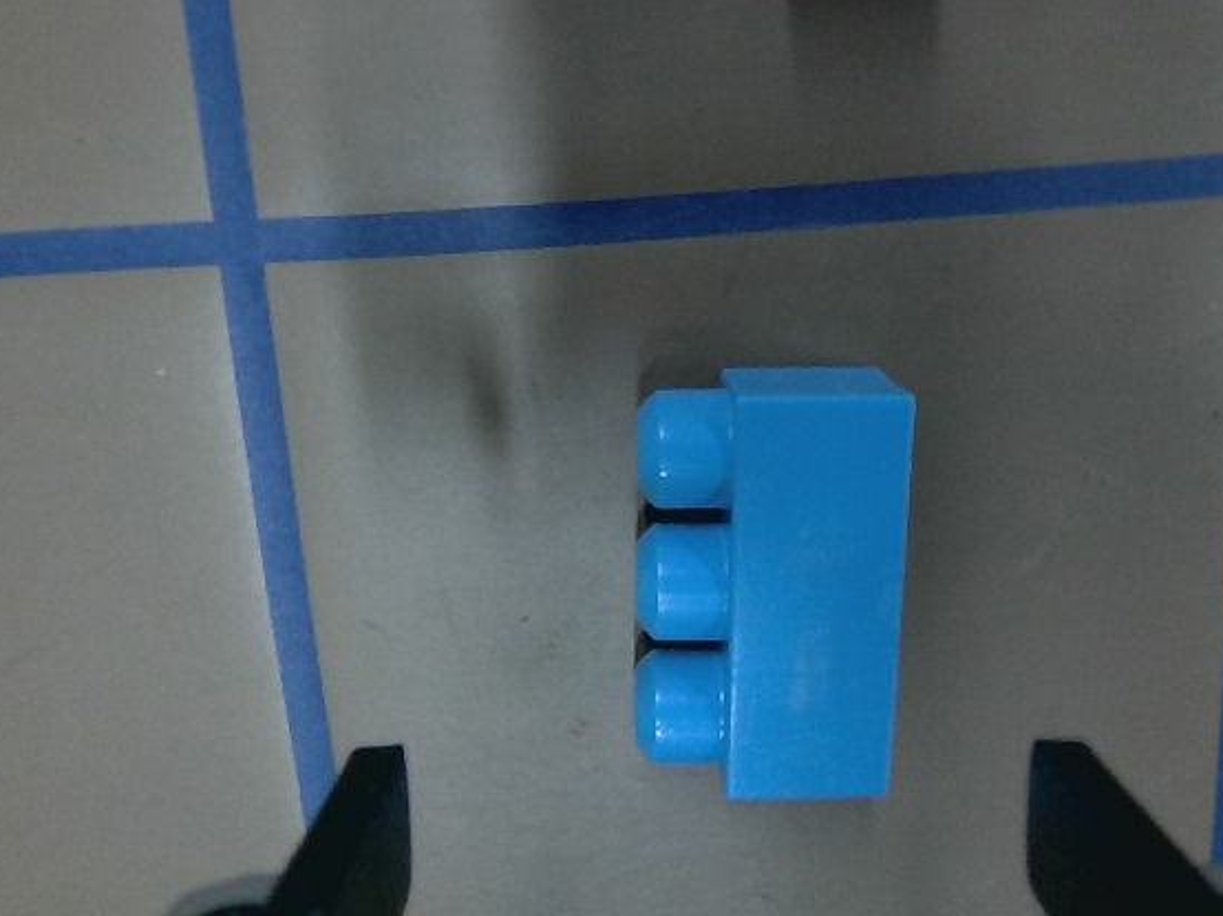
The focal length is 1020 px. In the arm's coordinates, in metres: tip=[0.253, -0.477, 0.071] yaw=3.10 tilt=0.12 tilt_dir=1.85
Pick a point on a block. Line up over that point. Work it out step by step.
Block: pixel (767, 601)
Where the gripper would land: (698, 633)
Gap right in the image ≈ 0.013 m
Gap up in the image ≈ 0.010 m
Image right, in the arm's axes = (cos(yaw), sin(yaw)) = (cos(3.10), sin(3.10)) = (-0.999, 0.042)
Image up, in the arm's axes = (-sin(yaw), cos(yaw)) = (-0.042, -0.999)
Move = gap right * image right + gap up * image up = 0.013 * (-0.999, 0.042) + 0.010 * (-0.042, -0.999) = (-0.013, -0.009) m
Goal = tip + move = (0.253, -0.477) + (-0.013, -0.009) = (0.240, -0.486) m
Length of the move = sqrt((-0.013)^2 + (-0.009)^2) = 0.016 m
Lined up before the move (within 0.02 m)? 0.016 < 0.02, so yes
